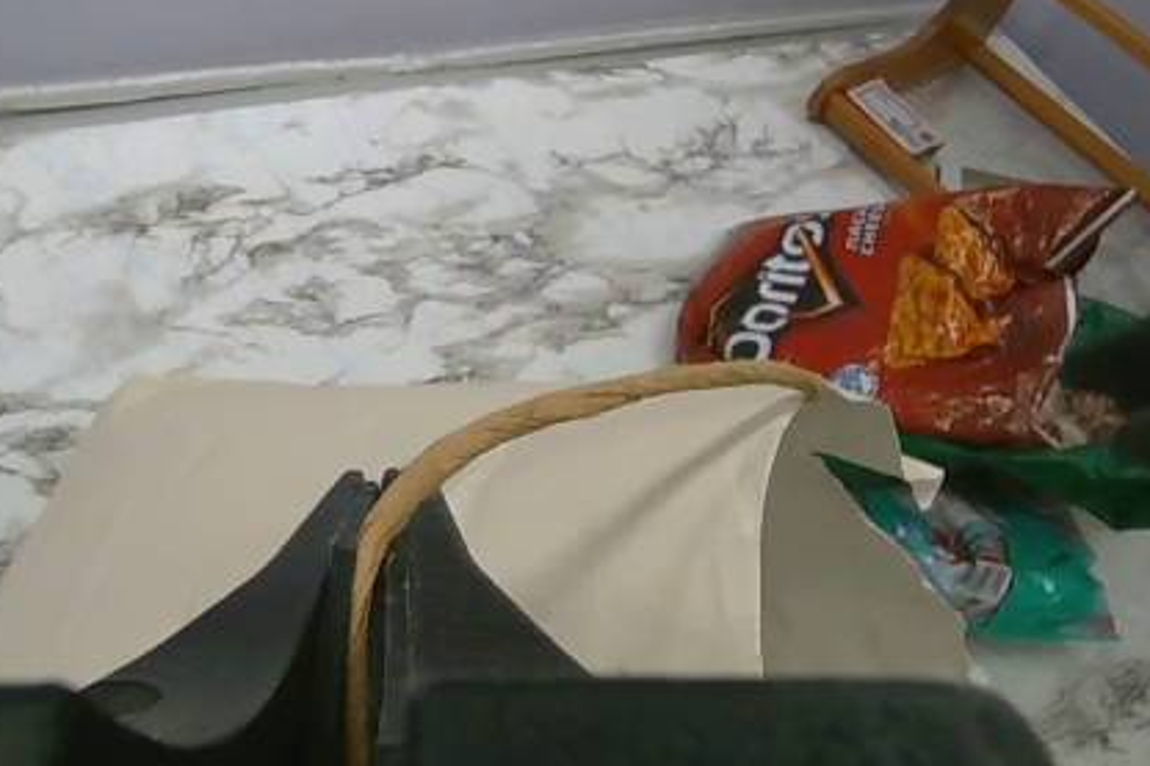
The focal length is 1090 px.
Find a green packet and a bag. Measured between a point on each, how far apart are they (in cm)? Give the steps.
Green packet: at (1132, 496), depth ≈ 47.2 cm
Bag: at (930, 305), depth ≈ 52.3 cm
Offset in the image plane ≈ 10.9 cm
Depth offset = 52.3 - 47.2 = 5.1 cm
Total distance = √(offset in the image plane² + depth offset²) = √(10.9² + 5.1²) = 12.0 cm
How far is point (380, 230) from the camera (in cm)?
64.1
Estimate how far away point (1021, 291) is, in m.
0.511
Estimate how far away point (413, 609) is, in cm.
9.3
